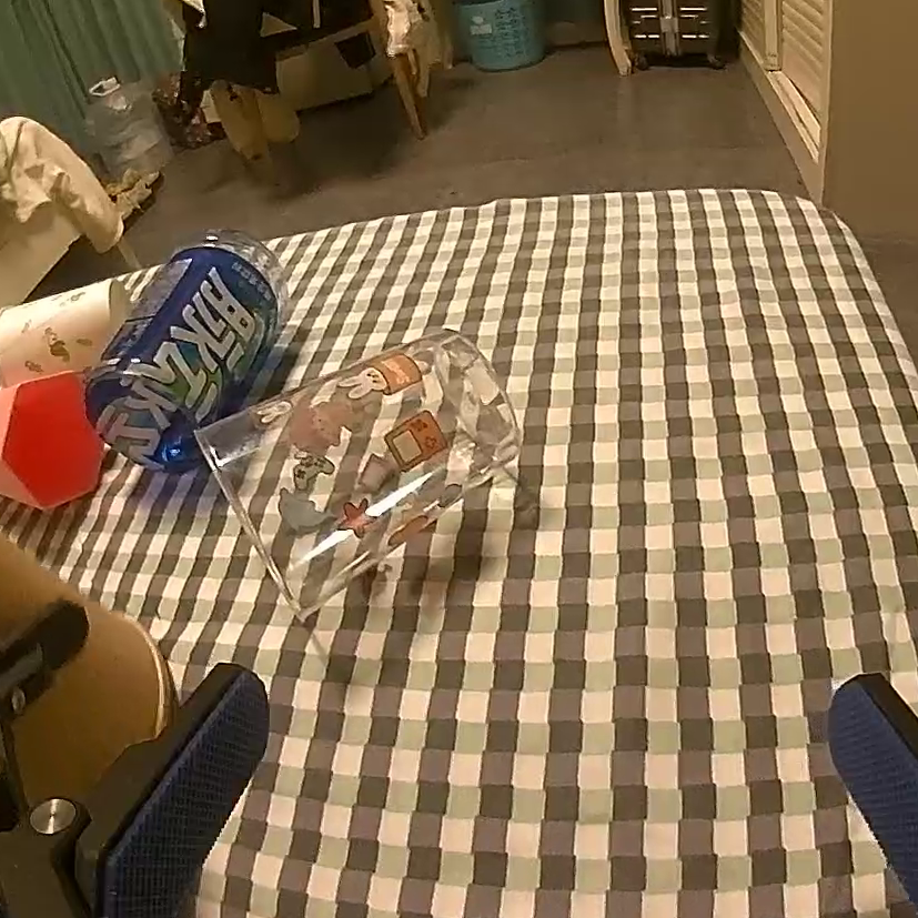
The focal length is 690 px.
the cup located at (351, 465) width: 0.057 m
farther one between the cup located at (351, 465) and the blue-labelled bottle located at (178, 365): The blue-labelled bottle
